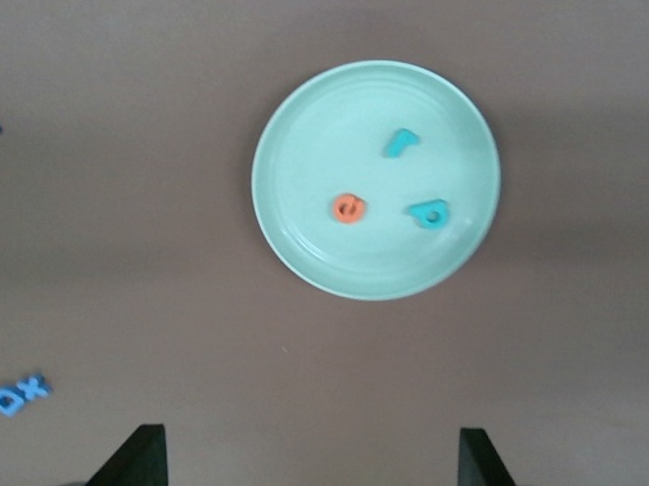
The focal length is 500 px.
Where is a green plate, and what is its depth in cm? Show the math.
Pixel: (328, 145)
Endpoints: (252, 180), (499, 180)
Span in the image = 499 - 252 = 247 px
Physical span: about 19.7 cm
Depth = focal length * physical span / span in the image = 500 * 19.7 / 247 = 39.9 cm
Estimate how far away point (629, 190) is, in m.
0.429
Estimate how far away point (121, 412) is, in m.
0.531
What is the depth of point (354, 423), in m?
0.539
